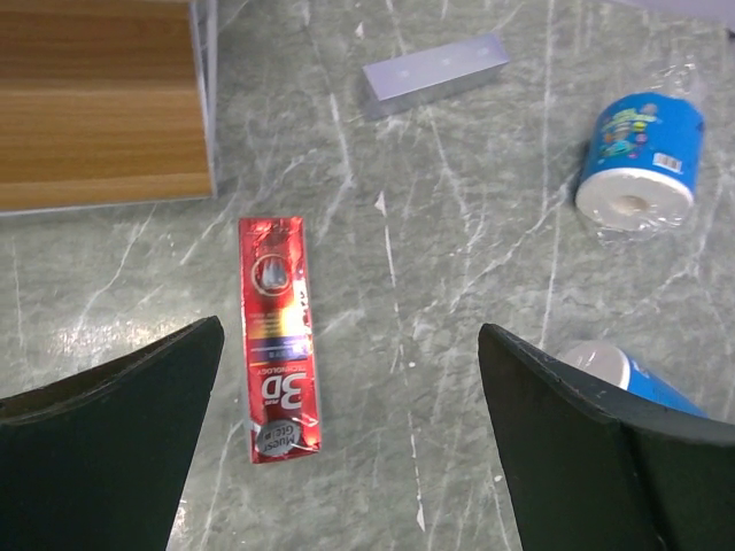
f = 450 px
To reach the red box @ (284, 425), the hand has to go left.
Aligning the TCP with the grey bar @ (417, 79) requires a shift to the right.
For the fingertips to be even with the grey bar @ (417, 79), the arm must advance fourteen inches.
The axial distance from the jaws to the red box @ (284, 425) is two inches.
